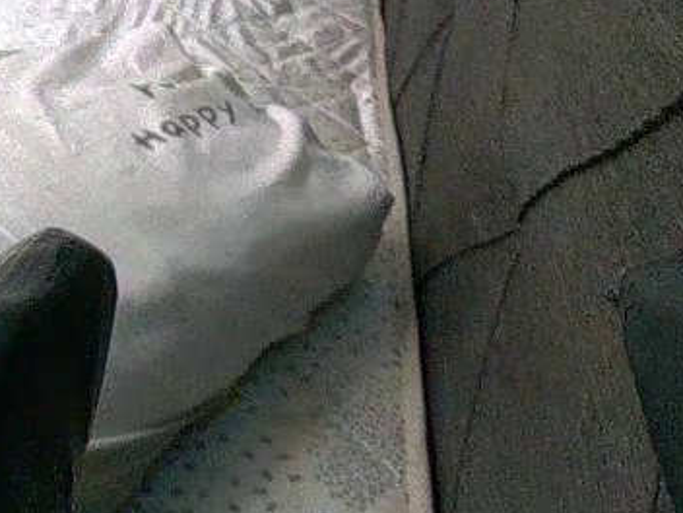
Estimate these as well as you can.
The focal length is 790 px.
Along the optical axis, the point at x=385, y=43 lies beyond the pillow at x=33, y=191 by 55cm.
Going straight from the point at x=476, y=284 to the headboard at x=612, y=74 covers 19cm.
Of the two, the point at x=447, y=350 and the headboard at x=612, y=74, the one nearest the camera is the headboard at x=612, y=74.
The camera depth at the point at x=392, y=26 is 93cm.
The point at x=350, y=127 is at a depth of 83cm.
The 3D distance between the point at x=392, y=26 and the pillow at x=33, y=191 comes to 60cm.
